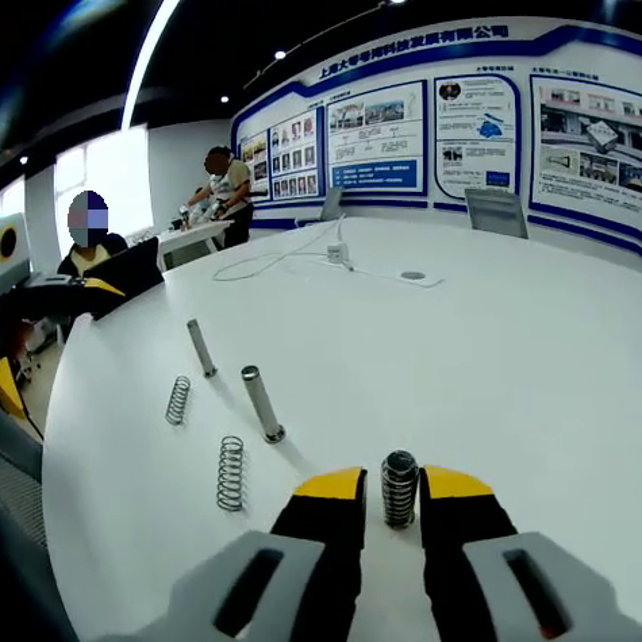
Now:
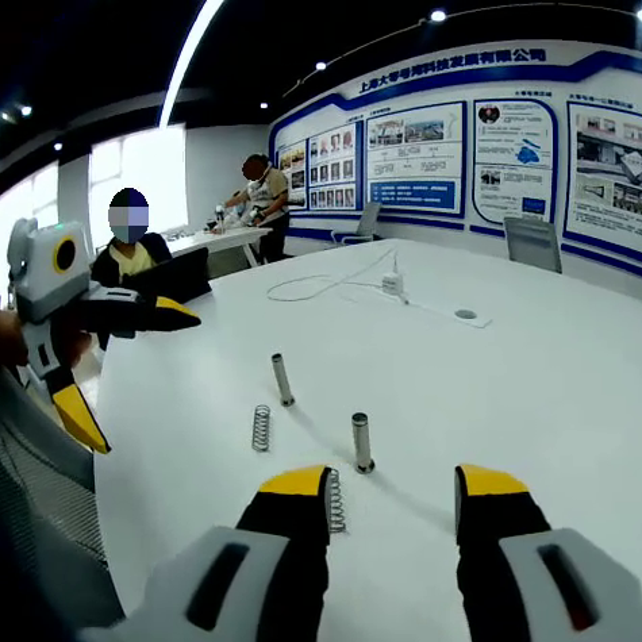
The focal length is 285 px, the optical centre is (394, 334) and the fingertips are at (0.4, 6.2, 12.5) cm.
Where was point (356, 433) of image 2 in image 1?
[250, 391]
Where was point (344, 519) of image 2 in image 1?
[243, 495]
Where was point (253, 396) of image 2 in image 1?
[179, 370]
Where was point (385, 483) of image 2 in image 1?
[295, 453]
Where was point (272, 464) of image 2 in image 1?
[187, 438]
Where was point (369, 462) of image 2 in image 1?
[277, 429]
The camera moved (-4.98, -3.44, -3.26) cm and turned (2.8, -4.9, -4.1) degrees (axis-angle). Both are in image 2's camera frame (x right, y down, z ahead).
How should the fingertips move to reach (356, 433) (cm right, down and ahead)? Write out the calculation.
Match in image 1: (250, 391)
Lens distortion: too large to triangulate
Depth ≈ 19.2 cm
Right of the camera ≈ -2.7 cm
Down from the camera ≈ 7.0 cm
From the fingertips = (right, down, depth) - fingertips = (-2.7, 7.0, 19.2) - (0.4, 6.2, 12.5) = (-3.1, 0.8, 6.7) cm
If I closed now, would that point be between the fingertips? no
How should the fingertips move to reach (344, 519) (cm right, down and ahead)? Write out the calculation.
Match in image 1: (243, 495)
Lens distortion: too large to triangulate
Depth ≈ 17.0 cm
Right of the camera ≈ -3.6 cm
Down from the camera ≈ 13.2 cm
From the fingertips = (right, down, depth) - fingertips = (-3.6, 13.2, 17.0) - (0.4, 6.2, 12.5) = (-4.0, 7.0, 4.5) cm
If I closed now, would that point be between the fingertips? no
